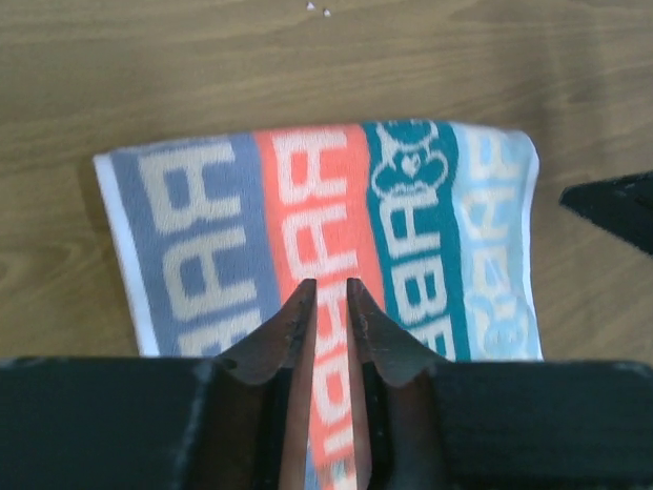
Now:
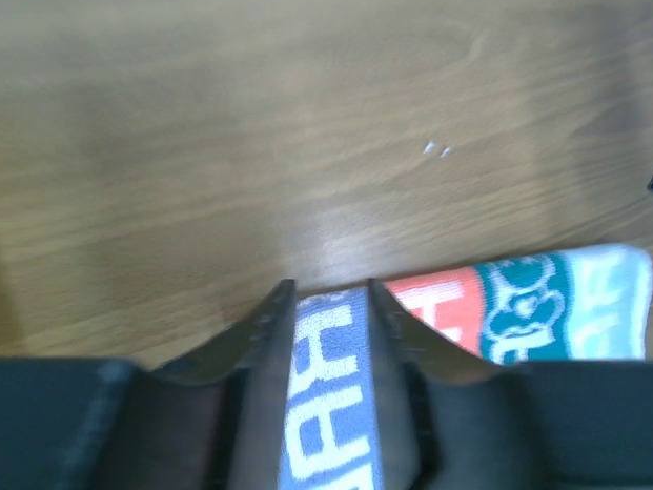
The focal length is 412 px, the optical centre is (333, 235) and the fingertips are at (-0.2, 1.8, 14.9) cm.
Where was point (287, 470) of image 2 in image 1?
[167, 309]
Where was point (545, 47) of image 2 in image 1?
out of view
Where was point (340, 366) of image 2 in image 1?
[223, 206]
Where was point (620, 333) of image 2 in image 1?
[507, 207]
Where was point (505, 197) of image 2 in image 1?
[388, 66]
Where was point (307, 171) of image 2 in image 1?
[181, 11]
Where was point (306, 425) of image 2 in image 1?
[187, 264]
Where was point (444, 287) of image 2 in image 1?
[328, 136]
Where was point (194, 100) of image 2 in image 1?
out of view
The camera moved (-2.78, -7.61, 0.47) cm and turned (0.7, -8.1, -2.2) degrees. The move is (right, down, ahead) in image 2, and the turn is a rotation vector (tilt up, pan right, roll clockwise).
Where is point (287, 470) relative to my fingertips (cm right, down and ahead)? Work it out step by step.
In image 1: (167, 309)
Lens distortion: small
Corrected for the turn = (167, 309) rotated by (-0.7, 8.1, 2.2) degrees = (229, 306)
Disparity in y = 306 - 470 = -164 px
Pixels from centre = 306 - 235 = 71 px
Depth = (focal length * move down - pixels from centre * move ahead) / disparity = (412 * (-7.61) - 71 * 0.47) / (-164) = (-3135.32 - 33.37) / (-164) = -3168.69 / (-164) = 19.3 cm
Right of the camera ≈ -2.2 cm
Down from the camera ≈ 11.2 cm
Offset = (right, down, depth) - fingertips = (-2.2, 11.2, 19.3) - (-0.2, 1.8, 14.9) = (-2.0, 9.4, 4.4) cm
Between the fingers? no
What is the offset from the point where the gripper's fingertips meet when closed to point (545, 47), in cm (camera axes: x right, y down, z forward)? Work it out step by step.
In image 1: out of view, so can't triangulate
Depth ≈ 25.1 cm
Right of the camera ≈ 13.1 cm
Down from the camera ≈ -11.5 cm
Offset = (right, down, depth) - fingertips = (13.1, -11.5, 25.1) - (-0.2, 1.8, 14.9) = (13.3, -13.3, 10.2) cm
Between the fingers? no
